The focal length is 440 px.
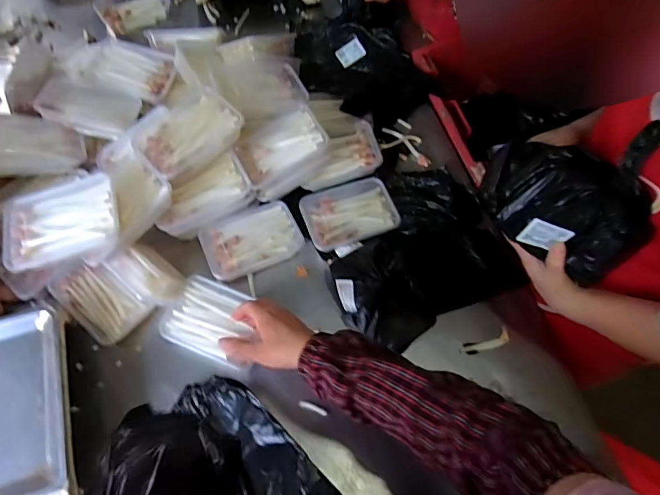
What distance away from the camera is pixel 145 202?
2.209 feet

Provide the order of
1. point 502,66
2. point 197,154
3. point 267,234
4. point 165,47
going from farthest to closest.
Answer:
point 502,66 > point 165,47 > point 267,234 > point 197,154

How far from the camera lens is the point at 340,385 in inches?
18.60

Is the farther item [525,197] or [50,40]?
[50,40]

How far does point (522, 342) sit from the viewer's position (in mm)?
742

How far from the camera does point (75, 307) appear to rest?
719 mm

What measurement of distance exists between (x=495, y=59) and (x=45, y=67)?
1.154 meters

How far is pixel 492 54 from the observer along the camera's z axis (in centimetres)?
128.8

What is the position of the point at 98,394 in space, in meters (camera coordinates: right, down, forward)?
(-0.357, 0.224, 0.693)

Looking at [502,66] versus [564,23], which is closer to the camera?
[564,23]

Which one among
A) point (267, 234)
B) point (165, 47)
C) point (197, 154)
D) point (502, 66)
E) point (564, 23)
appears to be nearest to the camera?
point (197, 154)

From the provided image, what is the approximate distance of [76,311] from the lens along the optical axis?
0.718m

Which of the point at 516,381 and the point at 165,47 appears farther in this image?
the point at 165,47

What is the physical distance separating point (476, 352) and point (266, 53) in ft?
2.198

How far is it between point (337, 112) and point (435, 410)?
62.4 cm

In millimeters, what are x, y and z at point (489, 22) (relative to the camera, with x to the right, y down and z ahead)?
(461, -653, 1256)

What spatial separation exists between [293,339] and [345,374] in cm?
8.1

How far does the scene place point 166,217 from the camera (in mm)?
699

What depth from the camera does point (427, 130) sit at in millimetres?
952

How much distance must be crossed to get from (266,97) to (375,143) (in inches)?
8.62

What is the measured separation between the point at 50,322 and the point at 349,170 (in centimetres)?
54.1

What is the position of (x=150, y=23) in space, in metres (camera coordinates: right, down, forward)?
(-0.434, -0.543, 1.031)

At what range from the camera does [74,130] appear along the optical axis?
0.783 metres
